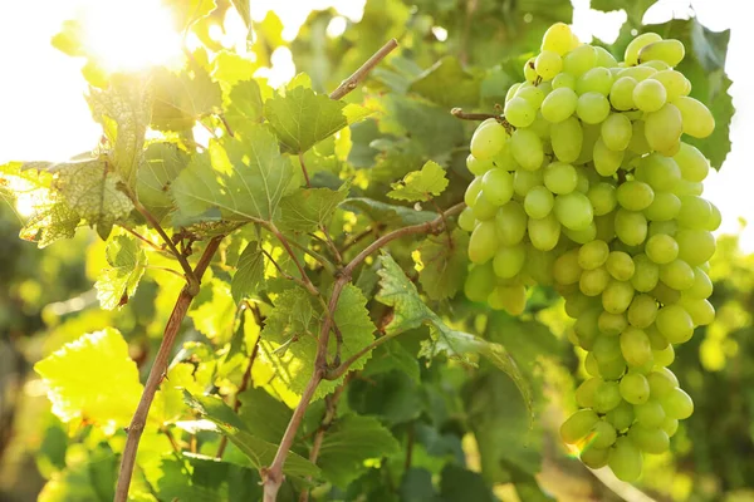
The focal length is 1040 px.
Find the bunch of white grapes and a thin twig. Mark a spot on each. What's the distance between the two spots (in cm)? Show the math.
Bunch of white grapes: at (602, 227), depth ≈ 59.5 cm
Thin twig: at (363, 70), depth ≈ 60.8 cm
Offset in the image plane ≈ 16.5 cm
Depth offset = 60.8 − 59.5 = 1.3 cm
Distance = √(offset in the image plane² + depth offset²) = √(16.5² + 1.3²) = 16.6 cm
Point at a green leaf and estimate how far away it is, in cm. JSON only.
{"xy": [439, 329], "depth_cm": 54.0}
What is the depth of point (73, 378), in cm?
69.7
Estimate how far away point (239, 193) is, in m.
0.541
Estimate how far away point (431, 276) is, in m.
0.683
